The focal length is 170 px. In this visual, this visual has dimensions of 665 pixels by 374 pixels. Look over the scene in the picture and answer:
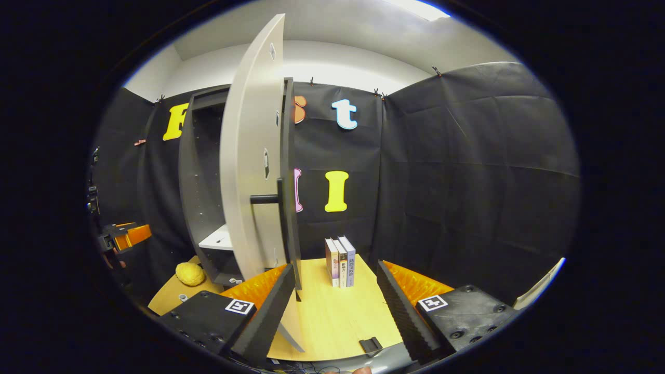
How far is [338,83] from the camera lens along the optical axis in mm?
1261

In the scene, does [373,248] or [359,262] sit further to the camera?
[373,248]

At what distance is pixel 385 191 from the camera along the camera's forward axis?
4.762ft

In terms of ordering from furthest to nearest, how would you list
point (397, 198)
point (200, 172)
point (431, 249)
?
point (397, 198)
point (431, 249)
point (200, 172)

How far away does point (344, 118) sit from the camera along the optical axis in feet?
4.33

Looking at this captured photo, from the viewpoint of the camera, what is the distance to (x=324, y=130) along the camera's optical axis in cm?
129.0

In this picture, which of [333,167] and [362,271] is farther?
[333,167]

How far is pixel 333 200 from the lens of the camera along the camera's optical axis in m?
1.41

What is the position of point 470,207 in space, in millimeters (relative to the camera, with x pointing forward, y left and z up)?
(703, -770, -105)

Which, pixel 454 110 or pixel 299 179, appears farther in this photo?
pixel 299 179

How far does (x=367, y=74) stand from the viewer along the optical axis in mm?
1318

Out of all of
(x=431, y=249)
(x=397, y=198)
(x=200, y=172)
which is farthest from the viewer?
(x=397, y=198)

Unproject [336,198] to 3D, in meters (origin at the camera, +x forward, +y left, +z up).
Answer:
(1.412, -0.030, -0.073)

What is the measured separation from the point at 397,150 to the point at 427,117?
43.1cm

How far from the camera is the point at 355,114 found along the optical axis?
1.35m

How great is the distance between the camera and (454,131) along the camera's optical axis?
75.1cm

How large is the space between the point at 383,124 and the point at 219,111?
1375mm

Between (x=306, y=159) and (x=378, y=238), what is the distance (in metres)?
1.06

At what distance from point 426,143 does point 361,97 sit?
0.82 meters

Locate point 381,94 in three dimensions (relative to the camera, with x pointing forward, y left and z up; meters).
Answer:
(1.394, -0.492, 1.118)

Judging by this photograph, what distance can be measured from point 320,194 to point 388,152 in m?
0.73

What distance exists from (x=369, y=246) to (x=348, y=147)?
3.659 feet

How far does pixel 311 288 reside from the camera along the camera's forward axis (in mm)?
801
